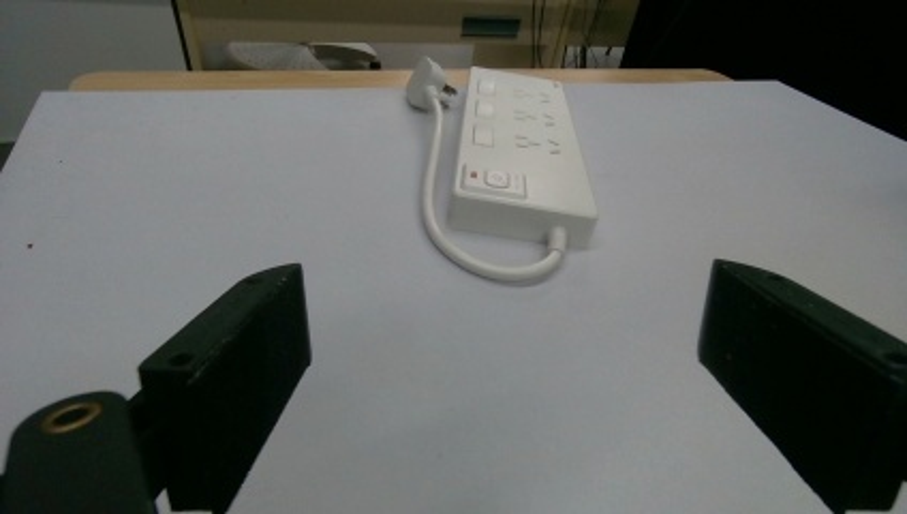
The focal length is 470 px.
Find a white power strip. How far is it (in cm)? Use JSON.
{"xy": [520, 187], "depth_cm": 27.3}
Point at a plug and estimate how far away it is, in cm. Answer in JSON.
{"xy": [426, 84], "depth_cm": 37.7}
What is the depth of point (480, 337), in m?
0.218
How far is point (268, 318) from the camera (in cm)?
8.2
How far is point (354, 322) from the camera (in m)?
0.213
